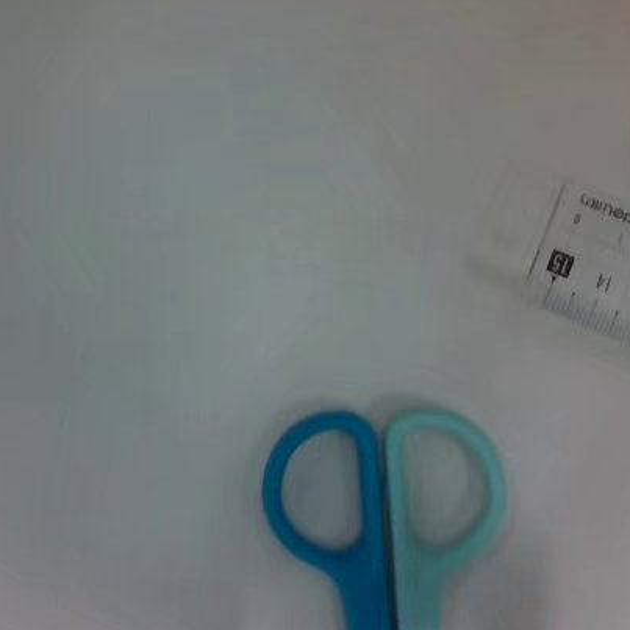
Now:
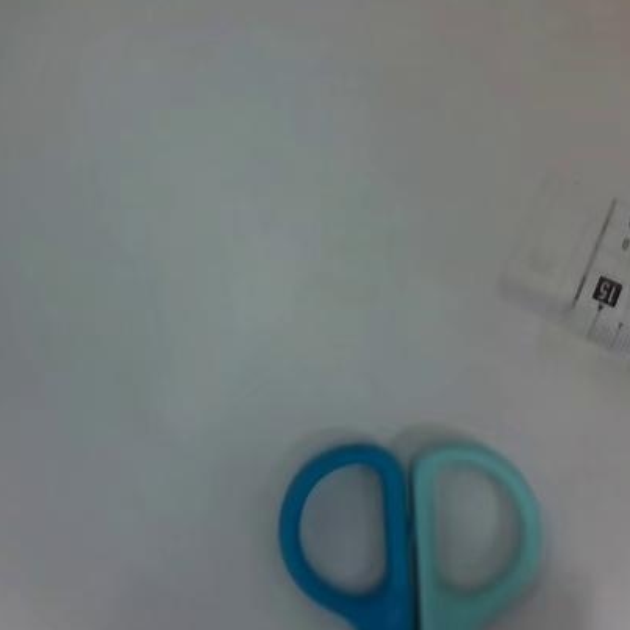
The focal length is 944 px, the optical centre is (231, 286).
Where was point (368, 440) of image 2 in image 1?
[344, 407]
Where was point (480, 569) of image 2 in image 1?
[450, 525]
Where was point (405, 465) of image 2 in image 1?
[379, 430]
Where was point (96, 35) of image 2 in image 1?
[87, 40]
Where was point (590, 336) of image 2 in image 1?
[544, 305]
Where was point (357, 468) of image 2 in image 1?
[334, 433]
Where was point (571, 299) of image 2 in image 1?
[526, 271]
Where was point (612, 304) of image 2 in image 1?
[564, 275]
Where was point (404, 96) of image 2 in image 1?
[373, 88]
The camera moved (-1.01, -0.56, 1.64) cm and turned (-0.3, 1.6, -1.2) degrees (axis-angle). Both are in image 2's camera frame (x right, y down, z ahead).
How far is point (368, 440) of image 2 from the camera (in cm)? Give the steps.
Match in image 1: (344, 407)
Lens distortion: small
With the camera's turn undone = (344, 407) rotated by (0.3, -1.6, 1.2) degrees = (315, 404)
Shift in x = 315 − 368 = -53 px
Pixels from centre = 315 − 231 = 84 px
Depth = (focal length × move right − pixels from centre × move ahead) ÷ shift = (944 × (-1.01) − 84 × 1.64) ÷ (-53) = (-953.44 − 137.76) ÷ (-53) = -1091.2 ÷ (-53) = 20.6 cm
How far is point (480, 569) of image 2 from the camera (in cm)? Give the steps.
Match in image 1: (450, 525)
Lens distortion: small
With the camera's turn undone = (450, 525) rotated by (0.3, -1.6, 1.2) degrees = (417, 523)
Shift in x = 417 − 480 = -63 px
Pixels from centre = 417 − 231 = 186 px
Depth = (focal length × move right − pixels from centre × move ahead) ÷ shift = (944 × (-1.01) − 186 × 1.64) ÷ (-63) = (-953.44 − 305.04) ÷ (-63) = -1258.48 ÷ (-63) = 20.0 cm
